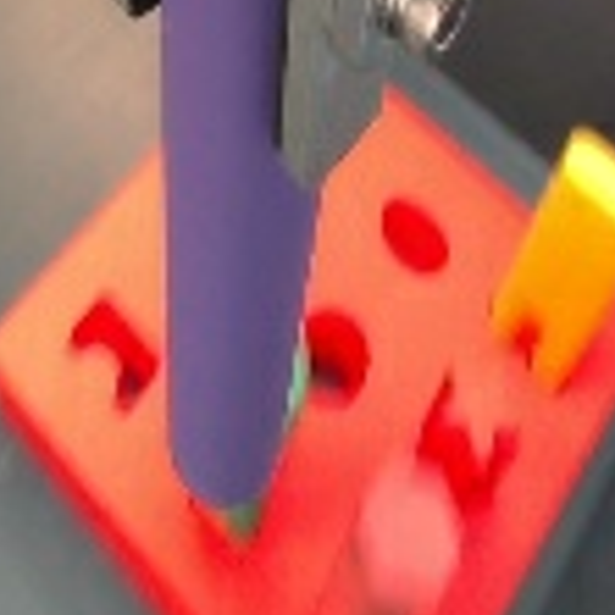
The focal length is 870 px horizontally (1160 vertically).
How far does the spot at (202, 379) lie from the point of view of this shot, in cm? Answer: 19.7
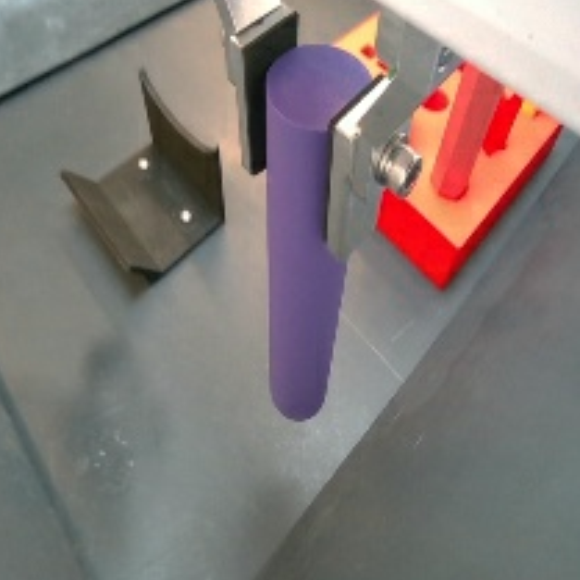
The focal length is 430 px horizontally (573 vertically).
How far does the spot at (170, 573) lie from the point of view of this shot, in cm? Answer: 30.1
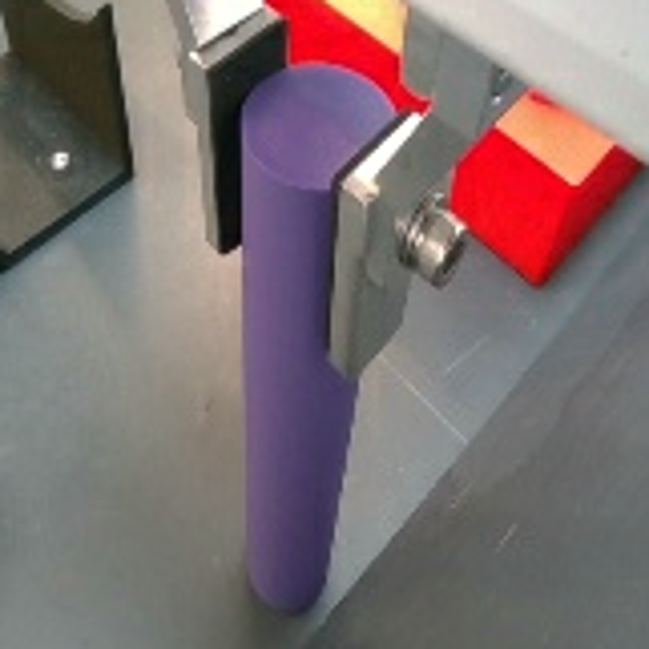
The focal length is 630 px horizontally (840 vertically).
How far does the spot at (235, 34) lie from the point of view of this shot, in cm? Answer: 14.0
